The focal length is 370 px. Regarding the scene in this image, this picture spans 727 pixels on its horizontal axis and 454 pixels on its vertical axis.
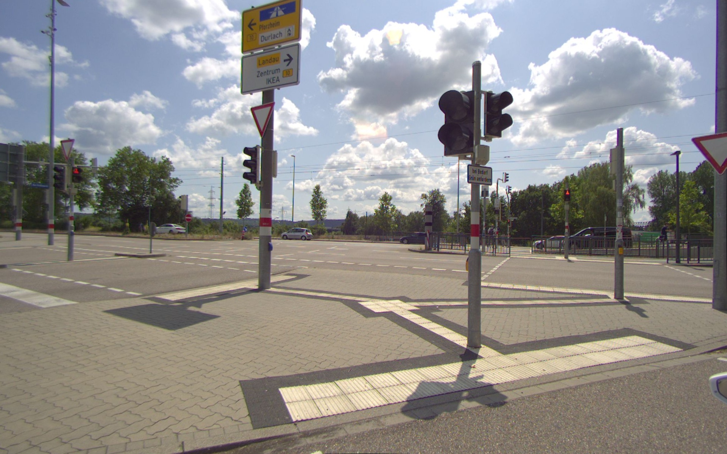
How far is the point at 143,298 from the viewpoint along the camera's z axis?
275 inches

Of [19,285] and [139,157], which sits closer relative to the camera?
[19,285]

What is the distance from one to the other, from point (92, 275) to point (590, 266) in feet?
51.2

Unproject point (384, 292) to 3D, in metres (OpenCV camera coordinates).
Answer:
(0.39, 1.34, 8.27)

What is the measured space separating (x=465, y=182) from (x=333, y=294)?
4208 mm

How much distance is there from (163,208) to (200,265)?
59.8 meters

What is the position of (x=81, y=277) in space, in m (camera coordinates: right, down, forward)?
(-7.02, 1.13, 9.18)

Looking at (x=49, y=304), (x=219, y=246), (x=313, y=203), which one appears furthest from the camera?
(x=313, y=203)

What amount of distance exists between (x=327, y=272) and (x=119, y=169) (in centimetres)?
6776

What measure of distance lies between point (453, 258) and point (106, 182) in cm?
6768

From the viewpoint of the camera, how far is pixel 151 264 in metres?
12.1

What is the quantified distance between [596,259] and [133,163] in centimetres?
6894

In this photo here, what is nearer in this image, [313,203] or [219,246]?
[219,246]

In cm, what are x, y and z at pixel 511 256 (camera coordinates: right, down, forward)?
(659, 117, 1687)

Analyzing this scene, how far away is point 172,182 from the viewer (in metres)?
70.7

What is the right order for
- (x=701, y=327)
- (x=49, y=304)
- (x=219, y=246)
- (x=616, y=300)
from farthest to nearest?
(x=219, y=246), (x=616, y=300), (x=49, y=304), (x=701, y=327)

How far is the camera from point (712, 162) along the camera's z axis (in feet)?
22.6

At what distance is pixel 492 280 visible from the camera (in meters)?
10.2

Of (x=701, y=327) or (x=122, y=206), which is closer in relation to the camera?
(x=701, y=327)

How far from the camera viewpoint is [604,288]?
904 cm

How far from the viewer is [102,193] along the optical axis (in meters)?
64.7

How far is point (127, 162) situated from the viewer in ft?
210

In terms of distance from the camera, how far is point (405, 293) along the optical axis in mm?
7985
